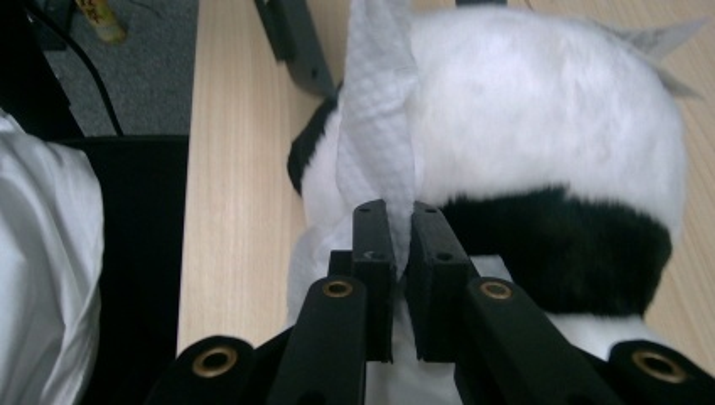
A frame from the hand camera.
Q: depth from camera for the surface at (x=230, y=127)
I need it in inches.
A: Roughly 8.8 in.
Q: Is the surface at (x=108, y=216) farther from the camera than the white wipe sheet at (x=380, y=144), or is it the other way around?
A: The surface at (x=108, y=216) is farther.
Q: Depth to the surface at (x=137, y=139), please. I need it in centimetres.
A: Close to 42.6 cm.
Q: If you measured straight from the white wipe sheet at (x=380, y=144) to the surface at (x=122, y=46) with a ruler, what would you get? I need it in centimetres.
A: ~122.9 cm
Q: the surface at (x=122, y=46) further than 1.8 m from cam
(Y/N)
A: N
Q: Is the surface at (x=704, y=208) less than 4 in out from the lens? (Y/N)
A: N
